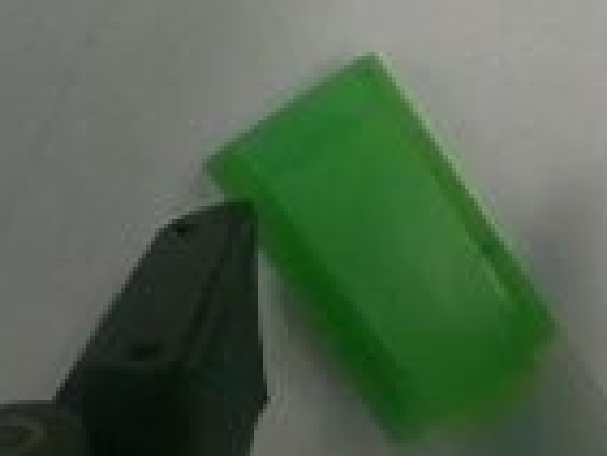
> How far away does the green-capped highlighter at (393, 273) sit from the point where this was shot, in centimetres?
10 cm.
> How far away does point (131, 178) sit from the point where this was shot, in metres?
0.12 m.
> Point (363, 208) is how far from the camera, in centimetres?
10 cm.
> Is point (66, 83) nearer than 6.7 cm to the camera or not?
No.
